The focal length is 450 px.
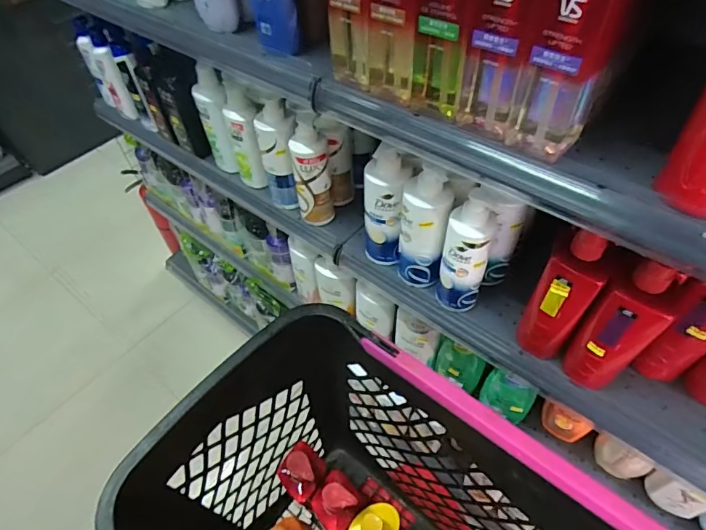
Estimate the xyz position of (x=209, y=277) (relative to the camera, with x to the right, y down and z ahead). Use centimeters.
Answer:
(-47.9, 4.0, 149.1)

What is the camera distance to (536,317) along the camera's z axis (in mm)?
638

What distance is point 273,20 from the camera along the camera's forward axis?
59.9 cm

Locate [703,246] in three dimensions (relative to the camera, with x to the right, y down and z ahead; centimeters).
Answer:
(30.7, -1.6, 39.1)

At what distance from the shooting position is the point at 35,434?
4.720 ft

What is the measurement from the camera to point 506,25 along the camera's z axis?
400mm

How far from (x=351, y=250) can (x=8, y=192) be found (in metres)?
2.266

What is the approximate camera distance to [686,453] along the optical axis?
24.13 inches

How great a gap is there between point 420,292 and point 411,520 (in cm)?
45.1

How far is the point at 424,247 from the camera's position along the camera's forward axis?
2.304ft

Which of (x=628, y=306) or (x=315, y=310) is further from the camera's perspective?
(x=315, y=310)

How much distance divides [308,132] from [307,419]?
49.9cm

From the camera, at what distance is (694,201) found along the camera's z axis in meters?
0.386

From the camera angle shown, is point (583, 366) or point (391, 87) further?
point (583, 366)

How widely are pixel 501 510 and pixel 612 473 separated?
0.380 m

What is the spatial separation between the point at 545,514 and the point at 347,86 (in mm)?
588

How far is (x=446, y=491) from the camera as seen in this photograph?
0.701 meters

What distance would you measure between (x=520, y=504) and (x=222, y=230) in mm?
961

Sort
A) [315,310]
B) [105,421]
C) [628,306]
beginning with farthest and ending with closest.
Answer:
1. [105,421]
2. [315,310]
3. [628,306]

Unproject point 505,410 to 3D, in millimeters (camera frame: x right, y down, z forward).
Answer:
(302, 289, 884)

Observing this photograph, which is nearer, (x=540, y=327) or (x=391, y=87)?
(x=391, y=87)

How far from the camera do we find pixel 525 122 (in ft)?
1.590

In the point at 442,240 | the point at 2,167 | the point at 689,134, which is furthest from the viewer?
the point at 2,167
